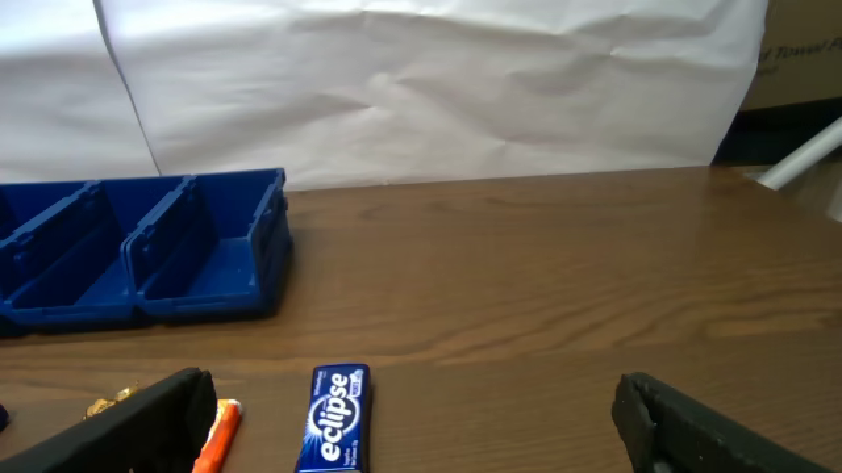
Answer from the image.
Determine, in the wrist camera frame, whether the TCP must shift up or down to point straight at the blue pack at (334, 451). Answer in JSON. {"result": "down"}
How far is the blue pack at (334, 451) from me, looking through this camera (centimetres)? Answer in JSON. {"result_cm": 24}
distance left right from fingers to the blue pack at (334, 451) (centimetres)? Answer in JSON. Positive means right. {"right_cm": -5}
